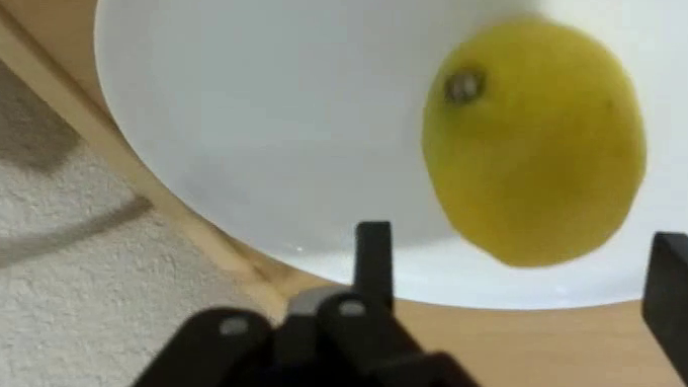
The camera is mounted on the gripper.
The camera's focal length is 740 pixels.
In this photo, of pixel (596, 341) and pixel (391, 166), the more distant one is pixel (596, 341).
The distance between the camera and the plate seen at (253, 69) comes out to 0.261m.
Taking depth into account, the plate seen at (253, 69) and the lemon seen at (534, 151) are 0.109m apart.
The z-distance from the camera to pixel (172, 268) is 0.534m.
Taking pixel (368, 248) as the reference, the lemon seen at (534, 151) is farther away by 0.050m.
Looking at pixel (458, 49) and pixel (612, 257), the camera sits closer to pixel (458, 49).
The straight-line distance between pixel (391, 166) and pixel (368, 248) is 0.143m.
In camera coordinates, pixel (78, 229) has a depth of 0.463m.
